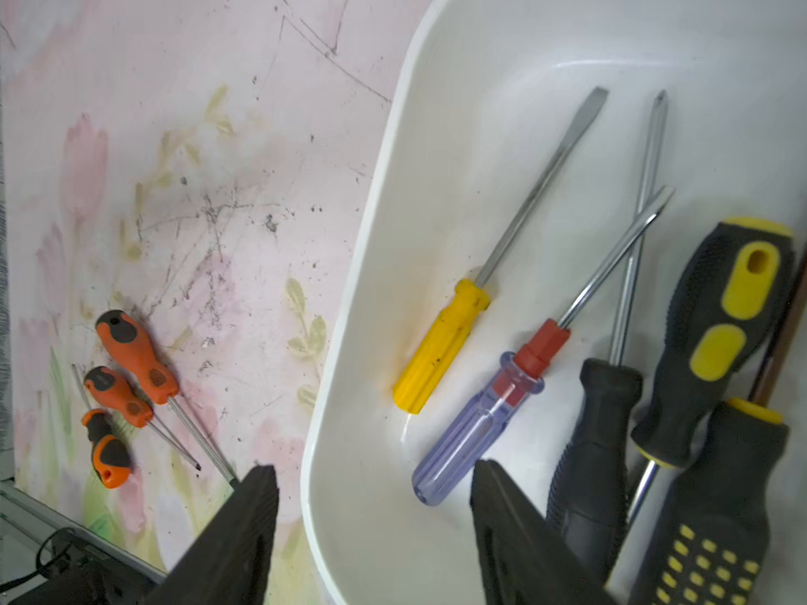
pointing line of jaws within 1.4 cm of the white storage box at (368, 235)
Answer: No
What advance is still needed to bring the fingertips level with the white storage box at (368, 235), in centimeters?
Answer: 7.2
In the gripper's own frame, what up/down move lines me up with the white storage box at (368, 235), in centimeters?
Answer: 3.5 up
